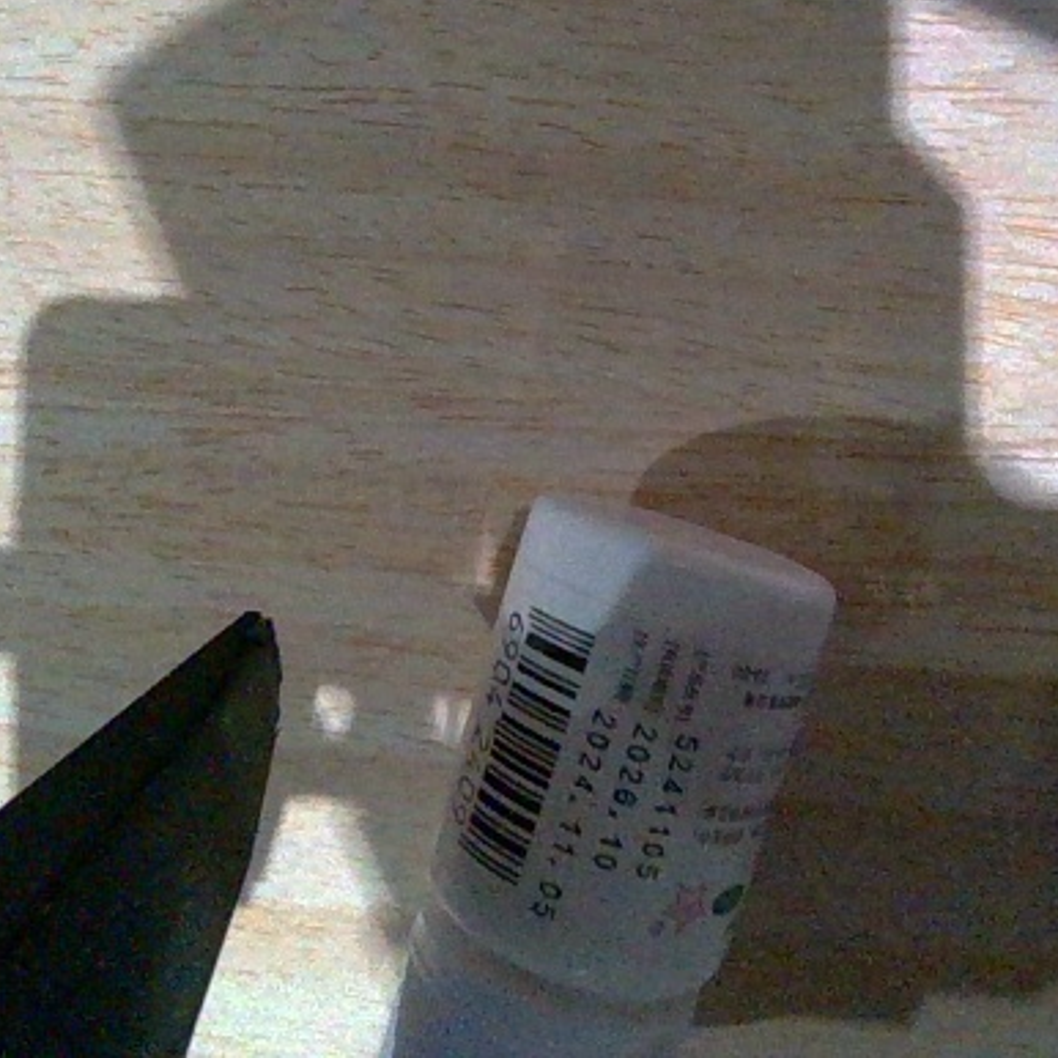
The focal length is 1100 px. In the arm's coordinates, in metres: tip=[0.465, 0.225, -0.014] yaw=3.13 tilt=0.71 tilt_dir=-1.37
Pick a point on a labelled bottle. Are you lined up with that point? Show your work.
Labelled bottle: at (623, 757)
Where the gripper would land if it went straight down: (683, 657)
Error right in the image ≈ -0.004 m
Error up in the image ≈ -0.007 m
Image right, in the arm's axes = (cos(yaw), sin(yaw)) = (cos(3.13), sin(3.13)) = (-1.000, 0.012)
Image up, in the arm's axes = (-sin(yaw), cos(yaw)) = (-0.012, -1.000)
Move = error right * image right + error up * image up = -0.004 * (-1.000, 0.012) + (-0.007) * (-0.012, -1.000) = (0.004, 0.007) m
New position = tip + move = (0.465, 0.225) + (0.004, 0.007) = (0.469, 0.232) m
Length of the move = sqrt(0.004^2 + 0.007^2) = 0.008 m
Lined up (within 0.02 m)? 0.008 < 0.02, so yes
